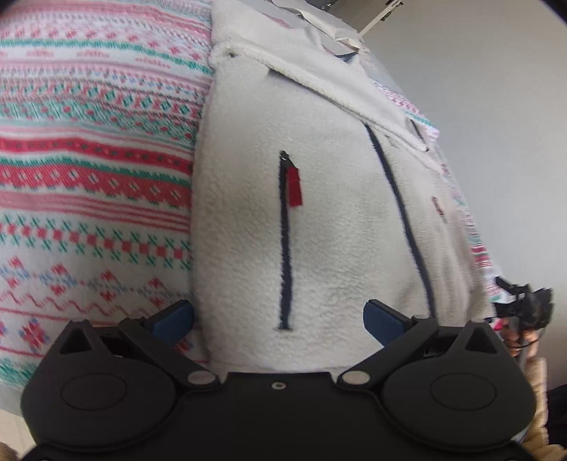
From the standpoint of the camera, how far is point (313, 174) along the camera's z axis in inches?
9.85

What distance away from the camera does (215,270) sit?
0.490 ft

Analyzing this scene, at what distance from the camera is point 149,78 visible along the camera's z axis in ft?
0.610

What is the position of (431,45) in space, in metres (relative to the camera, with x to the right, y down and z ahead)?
(1.051, -1.325, 1.188)

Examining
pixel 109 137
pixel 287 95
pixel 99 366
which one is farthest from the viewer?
pixel 287 95

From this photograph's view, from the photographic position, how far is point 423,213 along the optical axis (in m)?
0.377

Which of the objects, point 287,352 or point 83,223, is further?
point 287,352

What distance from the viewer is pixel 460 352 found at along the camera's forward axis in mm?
62

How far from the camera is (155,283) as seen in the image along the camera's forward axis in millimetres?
131

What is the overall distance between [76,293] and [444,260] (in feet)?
1.398

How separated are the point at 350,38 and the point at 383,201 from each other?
863mm

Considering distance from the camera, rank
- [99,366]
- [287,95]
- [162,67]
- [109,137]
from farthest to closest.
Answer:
1. [287,95]
2. [162,67]
3. [109,137]
4. [99,366]

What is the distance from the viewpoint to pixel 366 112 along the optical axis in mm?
382

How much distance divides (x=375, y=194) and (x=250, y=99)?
0.184 meters

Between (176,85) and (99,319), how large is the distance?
0.679ft

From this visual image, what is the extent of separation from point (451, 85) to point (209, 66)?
1.650 m

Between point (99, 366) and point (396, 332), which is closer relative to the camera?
point (99, 366)

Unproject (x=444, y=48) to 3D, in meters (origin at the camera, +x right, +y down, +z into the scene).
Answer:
(1.097, -1.263, 1.110)

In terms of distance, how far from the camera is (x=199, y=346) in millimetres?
134

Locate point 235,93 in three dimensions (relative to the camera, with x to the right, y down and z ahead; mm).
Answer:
(-40, -145, 229)

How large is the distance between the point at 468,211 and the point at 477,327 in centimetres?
82.6

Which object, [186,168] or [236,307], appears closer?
[236,307]

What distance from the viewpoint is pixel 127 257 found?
0.415 ft
